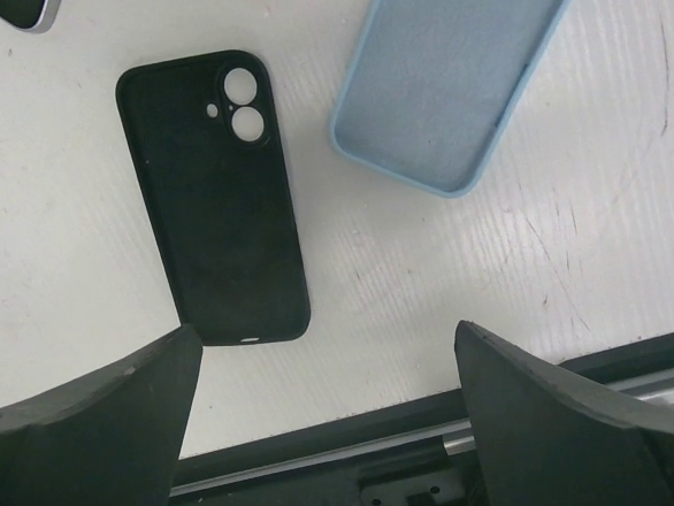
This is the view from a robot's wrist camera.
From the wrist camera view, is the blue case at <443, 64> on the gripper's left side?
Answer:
No.
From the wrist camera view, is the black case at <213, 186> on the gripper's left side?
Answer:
Yes.
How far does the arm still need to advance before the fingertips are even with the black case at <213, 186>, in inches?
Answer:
3.9in.
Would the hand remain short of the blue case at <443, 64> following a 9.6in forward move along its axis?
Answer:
No.
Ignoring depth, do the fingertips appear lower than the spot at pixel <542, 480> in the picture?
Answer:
No.
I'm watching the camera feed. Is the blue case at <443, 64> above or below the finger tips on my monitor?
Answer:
Above.
